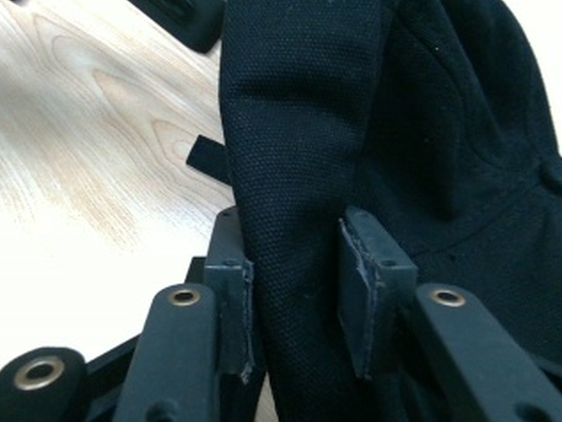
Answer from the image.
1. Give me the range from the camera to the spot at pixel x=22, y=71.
Around 20.7 centimeters
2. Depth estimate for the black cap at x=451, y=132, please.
Around 17.5 centimeters
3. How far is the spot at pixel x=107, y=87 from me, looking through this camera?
Around 21.1 centimeters
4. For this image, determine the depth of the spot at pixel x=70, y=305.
Around 14.1 centimeters
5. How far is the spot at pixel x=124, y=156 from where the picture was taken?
Around 18.6 centimeters
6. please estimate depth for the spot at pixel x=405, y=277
Around 7.5 centimeters
